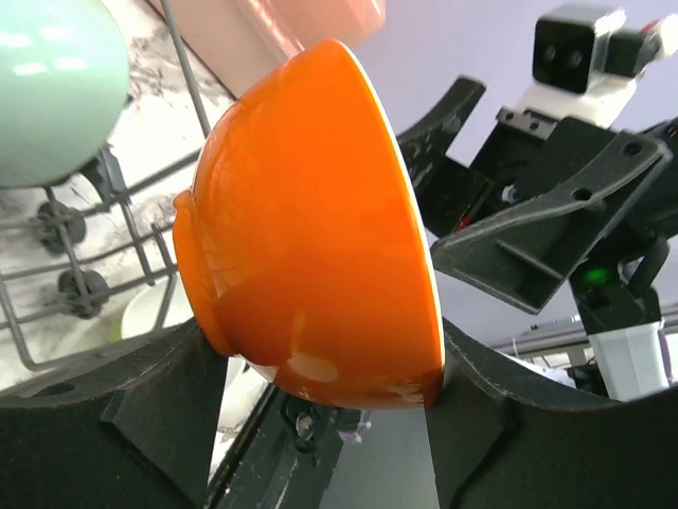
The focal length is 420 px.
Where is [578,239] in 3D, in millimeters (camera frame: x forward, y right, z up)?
(208, 119, 10)

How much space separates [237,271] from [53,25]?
6.93 inches

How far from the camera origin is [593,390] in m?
0.487

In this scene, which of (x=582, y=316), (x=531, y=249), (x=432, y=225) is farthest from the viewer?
(x=582, y=316)

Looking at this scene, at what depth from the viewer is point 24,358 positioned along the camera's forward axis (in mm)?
232

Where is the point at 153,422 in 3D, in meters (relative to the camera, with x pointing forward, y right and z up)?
(0.084, -0.039, -0.033)

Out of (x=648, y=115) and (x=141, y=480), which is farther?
(x=648, y=115)

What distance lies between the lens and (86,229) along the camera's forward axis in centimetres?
28.6

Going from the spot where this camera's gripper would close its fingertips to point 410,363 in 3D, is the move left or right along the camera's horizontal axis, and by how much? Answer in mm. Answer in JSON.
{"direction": "right", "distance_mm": 22}

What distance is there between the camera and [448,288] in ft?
2.532

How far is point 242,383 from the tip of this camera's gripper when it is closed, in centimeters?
29.3

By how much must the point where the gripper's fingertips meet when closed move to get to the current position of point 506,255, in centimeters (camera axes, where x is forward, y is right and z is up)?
(5.4, 8.7, 2.1)

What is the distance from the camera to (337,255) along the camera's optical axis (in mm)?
87

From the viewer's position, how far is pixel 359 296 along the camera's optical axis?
0.088 m

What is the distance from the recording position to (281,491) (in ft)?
1.345

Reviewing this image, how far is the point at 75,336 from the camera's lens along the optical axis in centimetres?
28.6

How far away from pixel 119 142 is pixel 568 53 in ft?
1.154

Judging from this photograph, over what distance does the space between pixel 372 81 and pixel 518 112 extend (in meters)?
0.415

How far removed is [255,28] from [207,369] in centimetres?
42.2

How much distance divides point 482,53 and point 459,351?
60.0 centimetres

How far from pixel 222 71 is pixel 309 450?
451 millimetres

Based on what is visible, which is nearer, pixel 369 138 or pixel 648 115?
pixel 369 138

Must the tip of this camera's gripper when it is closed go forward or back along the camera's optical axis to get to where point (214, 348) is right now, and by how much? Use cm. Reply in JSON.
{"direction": "back", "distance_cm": 3.2}

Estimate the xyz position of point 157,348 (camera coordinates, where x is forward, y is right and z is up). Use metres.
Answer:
(0.099, -0.044, -0.021)

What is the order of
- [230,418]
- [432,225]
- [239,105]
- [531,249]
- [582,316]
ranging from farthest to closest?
[230,418], [582,316], [432,225], [531,249], [239,105]

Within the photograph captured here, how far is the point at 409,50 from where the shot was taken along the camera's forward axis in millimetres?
600
